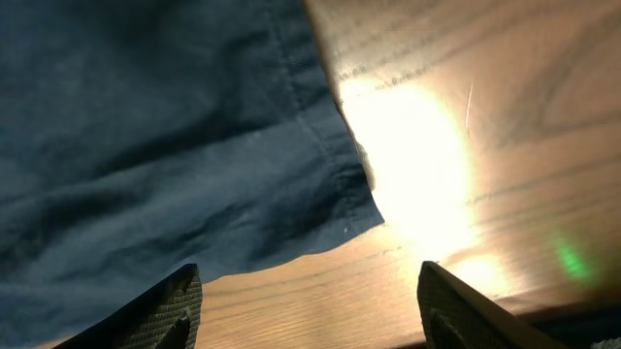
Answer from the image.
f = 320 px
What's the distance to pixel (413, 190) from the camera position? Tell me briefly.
The estimated depth of pixel (413, 190) from the camera is 154 mm.
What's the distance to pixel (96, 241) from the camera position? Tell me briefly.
The estimated depth of pixel (96, 241) from the camera is 177 mm.
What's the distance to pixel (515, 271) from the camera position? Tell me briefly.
The estimated depth of pixel (515, 271) from the camera is 189 mm.
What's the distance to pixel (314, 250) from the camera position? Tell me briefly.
The estimated depth of pixel (314, 250) from the camera is 175 mm.
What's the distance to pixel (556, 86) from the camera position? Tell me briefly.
The estimated depth of pixel (556, 86) from the camera is 120 mm.
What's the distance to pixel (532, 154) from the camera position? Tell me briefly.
The estimated depth of pixel (532, 154) from the camera is 139 mm.
